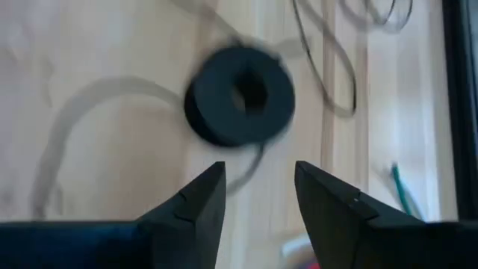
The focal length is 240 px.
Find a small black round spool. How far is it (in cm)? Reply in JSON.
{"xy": [231, 85], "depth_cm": 14.9}
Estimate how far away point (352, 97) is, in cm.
23.8
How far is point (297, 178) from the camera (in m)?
0.101
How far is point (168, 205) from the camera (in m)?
0.064
